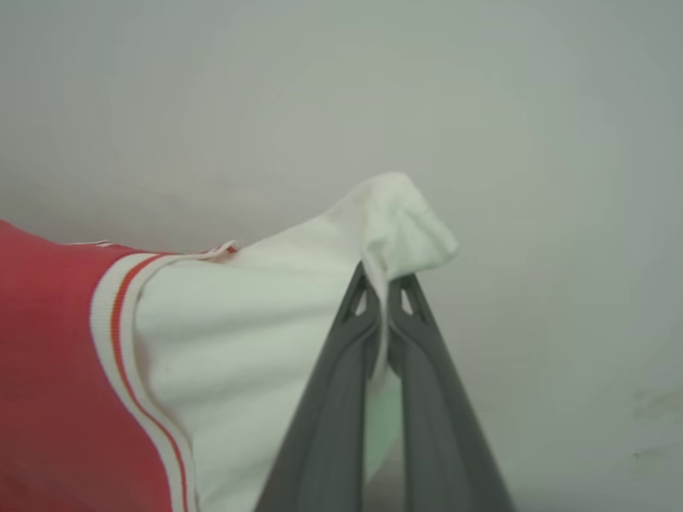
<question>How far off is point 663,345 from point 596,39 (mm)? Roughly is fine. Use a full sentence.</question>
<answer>A straight line from point 596,39 to point 663,345 would be 291 mm long.</answer>
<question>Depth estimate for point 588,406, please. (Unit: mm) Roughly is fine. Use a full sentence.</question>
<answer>Relative to the camera, point 588,406 sits at a depth of 365 mm.</answer>
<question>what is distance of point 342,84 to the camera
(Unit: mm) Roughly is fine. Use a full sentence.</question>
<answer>Point 342,84 sits 247 mm from the camera.</answer>
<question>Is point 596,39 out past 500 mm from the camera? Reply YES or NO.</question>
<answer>NO</answer>
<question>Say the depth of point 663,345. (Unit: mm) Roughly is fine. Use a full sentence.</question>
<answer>Measured from the camera, point 663,345 is 317 mm away.</answer>
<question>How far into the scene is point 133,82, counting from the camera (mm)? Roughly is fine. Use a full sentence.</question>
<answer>Relative to the camera, point 133,82 sits at a depth of 264 mm.</answer>
